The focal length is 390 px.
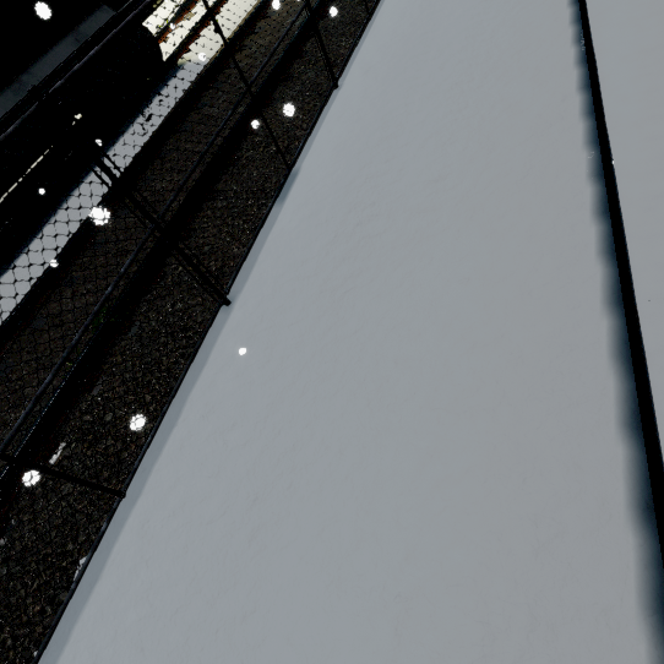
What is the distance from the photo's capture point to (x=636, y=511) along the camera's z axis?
222cm

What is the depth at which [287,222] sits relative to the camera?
4647mm

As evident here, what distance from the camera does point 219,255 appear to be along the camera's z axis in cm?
464

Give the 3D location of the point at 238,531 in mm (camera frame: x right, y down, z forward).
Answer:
(-741, 1574, 2991)

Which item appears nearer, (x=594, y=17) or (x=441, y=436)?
(x=441, y=436)

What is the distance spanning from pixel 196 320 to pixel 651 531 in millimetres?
3974

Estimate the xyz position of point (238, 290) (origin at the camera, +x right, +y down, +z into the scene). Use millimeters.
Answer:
(-1019, -434, 4260)

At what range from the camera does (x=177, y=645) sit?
8.63 feet

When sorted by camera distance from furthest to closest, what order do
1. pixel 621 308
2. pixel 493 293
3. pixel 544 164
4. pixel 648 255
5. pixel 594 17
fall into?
pixel 594 17, pixel 544 164, pixel 493 293, pixel 621 308, pixel 648 255

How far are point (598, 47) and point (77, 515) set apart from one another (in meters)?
6.50

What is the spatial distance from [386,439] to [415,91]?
468cm

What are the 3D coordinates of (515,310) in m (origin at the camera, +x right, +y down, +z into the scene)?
(1.50, -0.17, 3.25)

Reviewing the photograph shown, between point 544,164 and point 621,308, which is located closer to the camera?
point 621,308

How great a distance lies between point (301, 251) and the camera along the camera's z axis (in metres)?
4.40

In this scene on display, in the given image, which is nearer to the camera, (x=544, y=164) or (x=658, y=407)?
(x=658, y=407)

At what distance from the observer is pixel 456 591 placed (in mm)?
2295

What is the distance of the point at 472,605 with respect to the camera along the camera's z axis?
7.30ft

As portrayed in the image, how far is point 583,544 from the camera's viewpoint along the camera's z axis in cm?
222

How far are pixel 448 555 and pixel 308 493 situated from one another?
1111mm

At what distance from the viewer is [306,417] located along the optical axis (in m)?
3.41

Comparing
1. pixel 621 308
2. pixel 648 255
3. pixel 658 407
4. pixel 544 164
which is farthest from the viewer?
pixel 544 164

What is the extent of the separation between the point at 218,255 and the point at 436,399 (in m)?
3.04

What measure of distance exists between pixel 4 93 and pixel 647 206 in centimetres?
924
